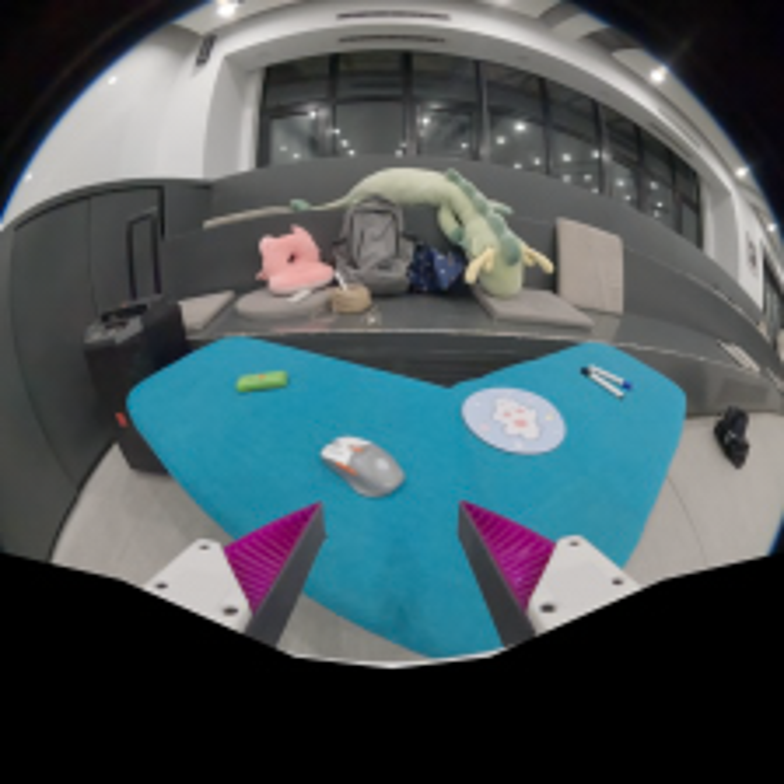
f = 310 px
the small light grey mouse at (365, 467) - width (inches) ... 2
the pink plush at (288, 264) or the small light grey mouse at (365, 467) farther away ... pink plush
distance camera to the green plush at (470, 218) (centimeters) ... 112
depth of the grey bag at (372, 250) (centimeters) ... 117
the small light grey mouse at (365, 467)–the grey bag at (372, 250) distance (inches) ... 41
